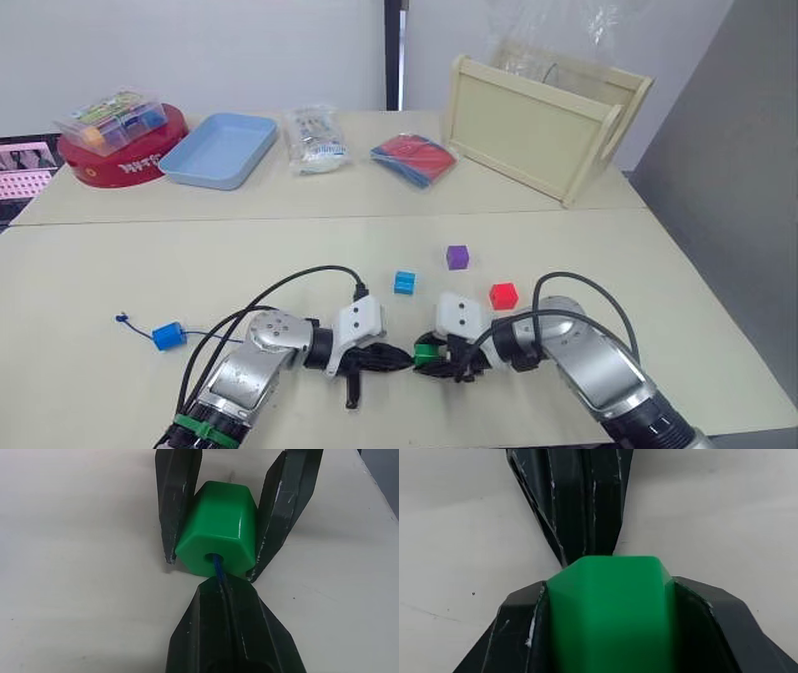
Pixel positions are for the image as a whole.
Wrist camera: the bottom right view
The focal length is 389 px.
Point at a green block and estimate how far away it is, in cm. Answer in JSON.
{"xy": [612, 625], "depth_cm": 7.6}
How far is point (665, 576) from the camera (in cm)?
8.4
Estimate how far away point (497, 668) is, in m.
0.063
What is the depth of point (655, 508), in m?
0.118
